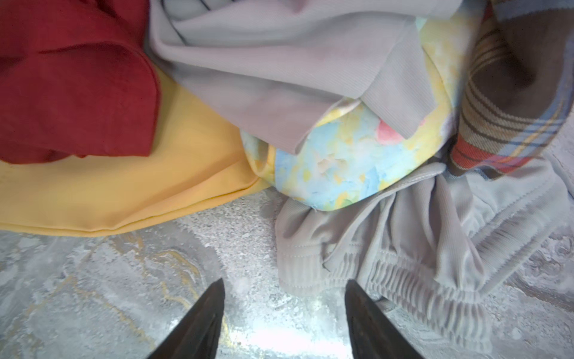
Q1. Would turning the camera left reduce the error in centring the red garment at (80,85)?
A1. Yes

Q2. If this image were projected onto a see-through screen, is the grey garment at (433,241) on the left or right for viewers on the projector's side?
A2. Right

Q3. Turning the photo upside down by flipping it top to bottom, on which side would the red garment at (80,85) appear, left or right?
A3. Left

